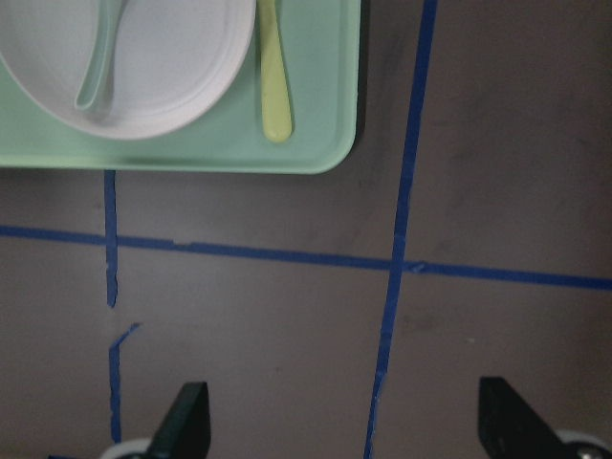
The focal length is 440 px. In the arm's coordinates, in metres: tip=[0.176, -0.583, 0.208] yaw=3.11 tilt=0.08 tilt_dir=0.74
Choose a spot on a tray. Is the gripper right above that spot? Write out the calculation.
Tray: at (226, 141)
Spot straight below the gripper: (339, 258)
Offset right in the image ≈ -0.088 m
Offset up in the image ≈ 0.098 m
Image right, in the arm's axes = (cos(yaw), sin(yaw)) = (cos(3.11), sin(3.11)) = (-1.000, 0.032)
Image up, in the arm's axes = (-sin(yaw), cos(yaw)) = (-0.032, -1.000)
Move = offset right × image right + offset up × image up = -0.088 × (-1.000, 0.032) + 0.098 × (-0.032, -1.000) = (0.085, -0.101) m
Target = tip + move = (0.176, -0.583) + (0.085, -0.101) = (0.261, -0.684) m
Distance to move = √(0.085² + (-0.101)²) = 0.132 m
Lined up (within 0.02 m)? 0.132 ≥ 0.02, so no
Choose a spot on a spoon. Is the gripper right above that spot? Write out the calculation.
Spoon: at (90, 91)
Spot straight below the gripper: (339, 258)
Offset right in the image ≈ -0.194 m
Offset up in the image ≈ 0.140 m
Image right, in the arm's axes = (cos(yaw), sin(yaw)) = (cos(3.11), sin(3.11)) = (-1.000, 0.032)
Image up, in the arm's axes = (-sin(yaw), cos(yaw)) = (-0.032, -1.000)
Move = offset right × image right + offset up × image up = -0.194 × (-1.000, 0.032) + 0.140 × (-0.032, -1.000) = (0.190, -0.146) m
Target = tip + move = (0.176, -0.583) + (0.190, -0.146) = (0.366, -0.729) m
Distance to move = √(0.190² + (-0.146)²) = 0.240 m
Lined up (within 0.02 m)? 0.240 ≥ 0.02, so no
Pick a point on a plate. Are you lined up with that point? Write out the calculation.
Plate: at (182, 48)
Spot straight below the gripper: (339, 258)
Offset right in the image ≈ -0.116 m
Offset up in the image ≈ 0.167 m
Image right, in the arm's axes = (cos(yaw), sin(yaw)) = (cos(3.11), sin(3.11)) = (-1.000, 0.032)
Image up, in the arm's axes = (-sin(yaw), cos(yaw)) = (-0.032, -1.000)
Move = offset right × image right + offset up × image up = -0.116 × (-1.000, 0.032) + 0.167 × (-0.032, -1.000) = (0.111, -0.171) m
Target = tip + move = (0.176, -0.583) + (0.111, -0.171) = (0.287, -0.754) m
Distance to move = √(0.111² + (-0.171)²) = 0.204 m
Lined up (within 0.02 m)? 0.204 ≥ 0.02, so no
